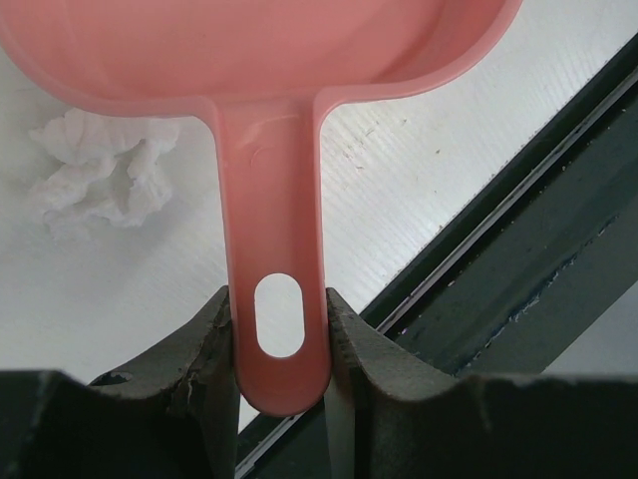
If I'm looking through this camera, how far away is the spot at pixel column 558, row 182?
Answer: 29.9 cm
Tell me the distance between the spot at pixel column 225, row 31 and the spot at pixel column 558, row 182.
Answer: 26.4 cm
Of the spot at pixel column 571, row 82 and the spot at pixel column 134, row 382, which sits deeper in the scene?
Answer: the spot at pixel column 571, row 82
